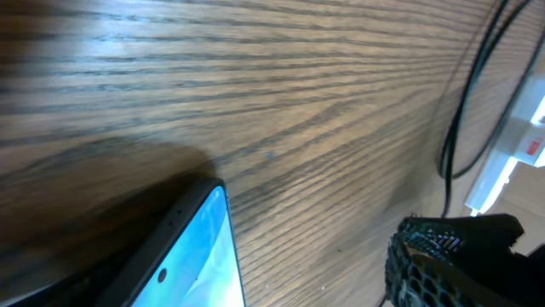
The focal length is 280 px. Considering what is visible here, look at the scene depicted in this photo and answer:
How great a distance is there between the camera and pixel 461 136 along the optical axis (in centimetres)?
27.0

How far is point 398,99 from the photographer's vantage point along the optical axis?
0.529ft

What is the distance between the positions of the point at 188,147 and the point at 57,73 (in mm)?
39

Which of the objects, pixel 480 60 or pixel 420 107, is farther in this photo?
pixel 480 60

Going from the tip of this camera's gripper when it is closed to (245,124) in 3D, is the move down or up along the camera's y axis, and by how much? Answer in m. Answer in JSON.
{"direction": "up", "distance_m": 0.044}

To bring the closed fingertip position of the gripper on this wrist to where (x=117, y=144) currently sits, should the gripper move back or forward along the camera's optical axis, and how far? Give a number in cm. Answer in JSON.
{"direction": "back", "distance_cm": 1.9}

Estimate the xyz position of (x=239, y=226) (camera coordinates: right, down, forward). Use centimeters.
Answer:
(-1.5, 3.2, 12.2)

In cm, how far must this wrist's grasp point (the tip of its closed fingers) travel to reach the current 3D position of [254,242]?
4.0

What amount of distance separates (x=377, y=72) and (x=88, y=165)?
0.127m

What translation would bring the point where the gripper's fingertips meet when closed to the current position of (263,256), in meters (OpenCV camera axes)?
(-0.004, 0.020, 0.049)

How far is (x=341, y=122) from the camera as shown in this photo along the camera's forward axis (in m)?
0.136

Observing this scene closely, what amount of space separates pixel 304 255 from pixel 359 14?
0.135 m

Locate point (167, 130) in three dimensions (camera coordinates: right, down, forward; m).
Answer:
(-0.032, -0.007, 0.083)

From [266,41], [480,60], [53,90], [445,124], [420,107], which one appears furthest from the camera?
[445,124]

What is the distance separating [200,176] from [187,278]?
1.29 inches

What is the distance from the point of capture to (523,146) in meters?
0.352

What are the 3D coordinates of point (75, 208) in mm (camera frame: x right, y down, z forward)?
(-55, 15, 76)

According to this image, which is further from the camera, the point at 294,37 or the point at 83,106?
the point at 294,37

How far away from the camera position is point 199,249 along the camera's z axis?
0.088 meters

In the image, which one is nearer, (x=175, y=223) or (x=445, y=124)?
(x=175, y=223)

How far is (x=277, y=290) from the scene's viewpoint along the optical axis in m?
0.170

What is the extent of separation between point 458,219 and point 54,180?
9.52 inches

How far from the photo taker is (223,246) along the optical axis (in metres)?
0.101

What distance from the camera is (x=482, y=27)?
19.1 cm

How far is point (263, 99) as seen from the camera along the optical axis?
0.100m

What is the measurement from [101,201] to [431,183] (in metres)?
0.285

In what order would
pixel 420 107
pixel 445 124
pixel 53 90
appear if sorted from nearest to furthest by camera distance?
pixel 53 90, pixel 420 107, pixel 445 124
